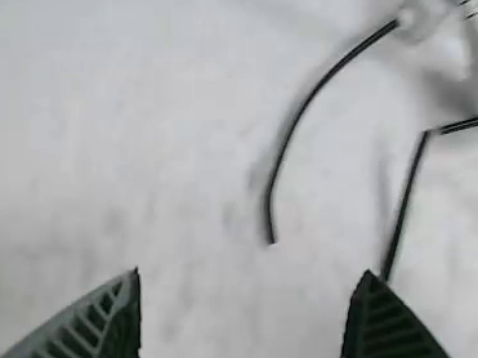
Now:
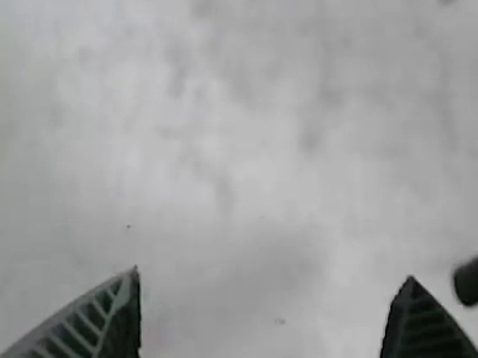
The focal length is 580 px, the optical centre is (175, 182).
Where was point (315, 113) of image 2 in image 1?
[178, 308]
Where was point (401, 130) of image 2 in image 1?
[230, 327]
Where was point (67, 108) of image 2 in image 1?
[6, 280]
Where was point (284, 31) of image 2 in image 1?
[165, 249]
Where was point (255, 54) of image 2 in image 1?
[145, 261]
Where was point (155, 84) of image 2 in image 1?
[74, 271]
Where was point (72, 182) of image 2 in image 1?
[2, 336]
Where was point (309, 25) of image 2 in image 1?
[182, 247]
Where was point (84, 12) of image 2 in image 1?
[30, 211]
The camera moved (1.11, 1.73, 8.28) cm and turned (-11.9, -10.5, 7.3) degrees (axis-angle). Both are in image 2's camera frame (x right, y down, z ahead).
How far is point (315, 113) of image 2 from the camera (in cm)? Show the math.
In image 1: (178, 308)
Lens distortion: small
With the camera's turn undone = (178, 308) rotated by (11.9, 10.5, -7.3) degrees = (293, 179)
Parallax in y = 179 - 113 = 66 px
Pixels from centre = 179 - 182 = -3 px
Depth = (focal length × move down - pixels from centre × move ahead) / parallax = (580 × 1.73 - (-3) × 8.28) / 66 = (1003.4 - (-24.84)) / 66 = 1028.24 / 66 = 15.6 cm
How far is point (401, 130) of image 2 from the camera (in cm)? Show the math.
In image 1: (230, 327)
Lens distortion: small
With the camera's turn undone = (230, 327) rotated by (11.9, 10.5, -7.3) degrees = (348, 192)
Parallax in y = 192 - 130 = 62 px
Pixels from centre = 192 - 182 = 10 px
Depth = (focal length × move down - pixels from centre × move ahead) / parallax = (580 × 1.73 - 10 × 8.28) / 62 = (1003.4 - 82.8) / 62 = 920.6 / 62 = 14.8 cm
